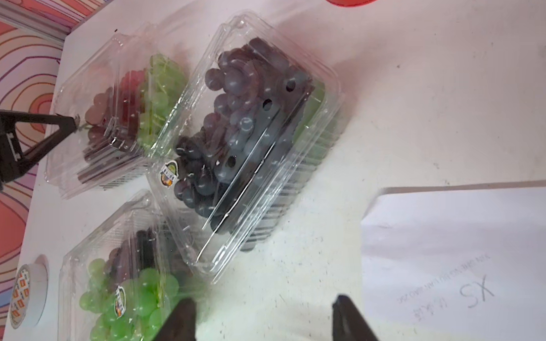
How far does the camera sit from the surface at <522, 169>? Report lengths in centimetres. 19.3 cm
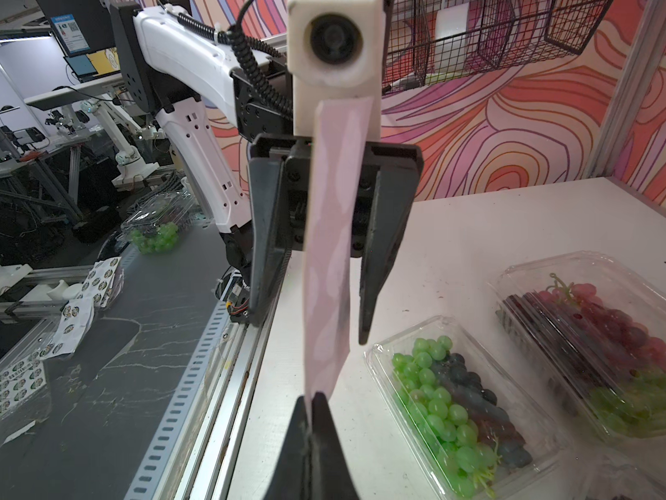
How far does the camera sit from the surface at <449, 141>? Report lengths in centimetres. 71.4 cm
